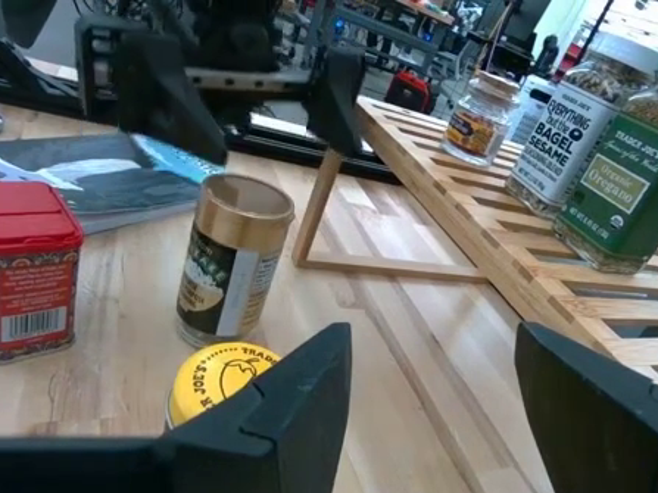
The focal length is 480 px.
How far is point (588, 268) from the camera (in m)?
0.245
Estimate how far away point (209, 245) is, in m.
0.290
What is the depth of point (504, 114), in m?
0.329
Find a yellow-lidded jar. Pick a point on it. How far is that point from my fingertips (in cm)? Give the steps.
Where the fingertips would meet: at (433, 345), depth: about 10.9 cm
Yellow-lidded jar: at (220, 374), depth: about 17.6 cm
Ahead = object depth - fingertip depth = 17.6 - 10.9 = 6.7 cm
Right of the fingertips: about -7.3 cm
Down from the fingertips: about 2.2 cm
Distance = sqrt(ahead^2 + right^2 + down^2) = sqrt(6.7^2 + (-7.3)^2 + 2.2^2) = 10.1 cm
